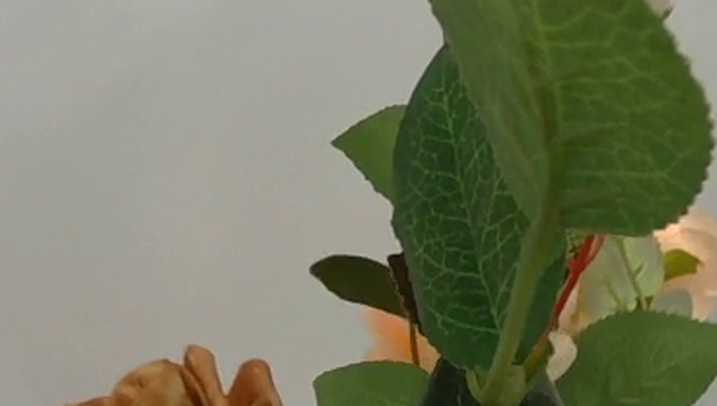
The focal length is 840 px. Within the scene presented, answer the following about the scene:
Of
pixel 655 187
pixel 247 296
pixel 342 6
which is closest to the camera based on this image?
pixel 655 187

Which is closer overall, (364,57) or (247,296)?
(364,57)

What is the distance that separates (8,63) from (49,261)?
0.497ft

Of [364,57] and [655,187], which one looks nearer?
[655,187]

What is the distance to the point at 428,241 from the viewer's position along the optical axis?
0.111 m

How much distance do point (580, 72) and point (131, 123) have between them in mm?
571

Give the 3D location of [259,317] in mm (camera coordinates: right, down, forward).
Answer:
(-73, 89, 659)

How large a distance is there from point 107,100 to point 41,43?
53 mm

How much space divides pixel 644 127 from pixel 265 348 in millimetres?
614

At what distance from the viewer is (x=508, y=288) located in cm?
10.4

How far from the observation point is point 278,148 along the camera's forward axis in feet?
1.966

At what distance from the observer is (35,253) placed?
26.83 inches

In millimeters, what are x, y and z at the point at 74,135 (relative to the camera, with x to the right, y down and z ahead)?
(-193, -45, 631)

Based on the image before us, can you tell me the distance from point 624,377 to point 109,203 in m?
0.515

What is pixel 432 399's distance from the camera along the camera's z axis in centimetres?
11.7

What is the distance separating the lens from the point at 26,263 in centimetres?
68.7

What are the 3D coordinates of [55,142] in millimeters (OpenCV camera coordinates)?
(-208, -40, 638)

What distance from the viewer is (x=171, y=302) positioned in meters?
0.672

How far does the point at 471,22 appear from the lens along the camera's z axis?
0.256ft

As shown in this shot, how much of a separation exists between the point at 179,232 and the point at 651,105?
0.591 m

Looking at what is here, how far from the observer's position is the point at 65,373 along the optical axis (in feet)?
2.379

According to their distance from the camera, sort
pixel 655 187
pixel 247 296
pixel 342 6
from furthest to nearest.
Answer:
pixel 247 296 > pixel 342 6 > pixel 655 187
